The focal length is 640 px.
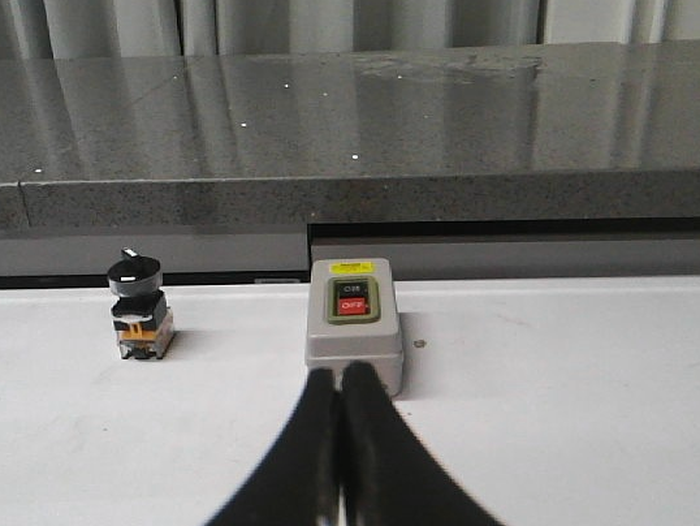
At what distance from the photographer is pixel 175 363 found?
44.1 cm

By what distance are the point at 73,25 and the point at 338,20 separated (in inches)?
17.20

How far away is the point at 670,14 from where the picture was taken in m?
1.011

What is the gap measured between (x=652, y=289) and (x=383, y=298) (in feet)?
0.781

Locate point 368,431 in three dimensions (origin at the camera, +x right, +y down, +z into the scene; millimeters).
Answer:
(3, 23, 89)

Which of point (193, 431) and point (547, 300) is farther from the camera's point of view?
point (547, 300)

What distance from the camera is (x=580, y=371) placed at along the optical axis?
0.424 metres

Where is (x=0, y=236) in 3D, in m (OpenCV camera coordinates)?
(-0.286, -0.022, 0.522)

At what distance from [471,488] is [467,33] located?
89.2 cm

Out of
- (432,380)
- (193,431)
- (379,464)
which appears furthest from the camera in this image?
(432,380)

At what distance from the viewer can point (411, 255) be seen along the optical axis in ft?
1.744

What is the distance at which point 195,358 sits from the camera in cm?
44.7

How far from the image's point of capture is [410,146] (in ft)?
1.818

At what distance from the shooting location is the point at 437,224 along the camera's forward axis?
0.522 meters

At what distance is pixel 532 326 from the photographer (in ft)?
1.549

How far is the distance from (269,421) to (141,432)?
76 millimetres

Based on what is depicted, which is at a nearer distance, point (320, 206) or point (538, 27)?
point (320, 206)

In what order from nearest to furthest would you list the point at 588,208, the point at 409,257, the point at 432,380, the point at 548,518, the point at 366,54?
1. the point at 548,518
2. the point at 432,380
3. the point at 588,208
4. the point at 409,257
5. the point at 366,54

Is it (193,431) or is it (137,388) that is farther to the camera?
(137,388)

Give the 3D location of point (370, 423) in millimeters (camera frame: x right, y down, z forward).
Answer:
(3, 22, 91)

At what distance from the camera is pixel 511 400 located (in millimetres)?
399

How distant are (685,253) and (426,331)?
229 millimetres

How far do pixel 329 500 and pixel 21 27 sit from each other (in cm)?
117.6
